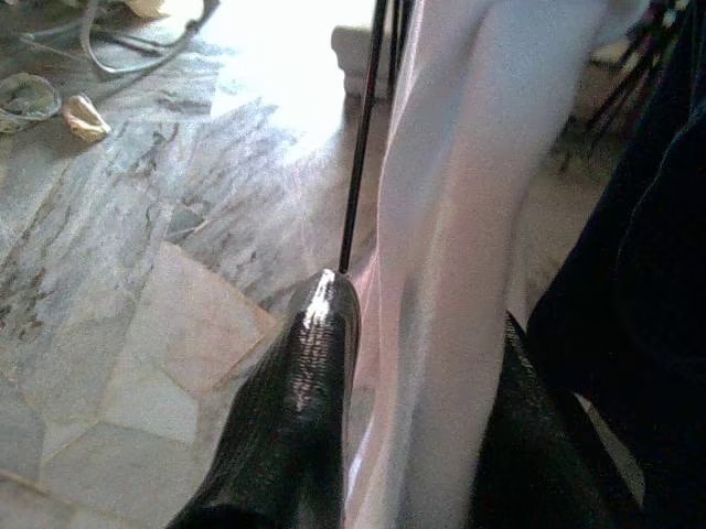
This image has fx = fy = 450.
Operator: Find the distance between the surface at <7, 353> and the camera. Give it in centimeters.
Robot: 74.7 centimeters or so.
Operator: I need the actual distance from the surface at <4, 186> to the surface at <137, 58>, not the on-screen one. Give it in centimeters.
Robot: Somewhere around 57.5 centimeters.
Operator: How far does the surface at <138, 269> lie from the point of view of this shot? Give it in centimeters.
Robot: About 86.1 centimeters from the camera.
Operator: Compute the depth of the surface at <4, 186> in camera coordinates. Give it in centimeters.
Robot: Approximately 98.0 centimeters.
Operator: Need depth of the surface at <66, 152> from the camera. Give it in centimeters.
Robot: 105.7 centimeters, roughly.
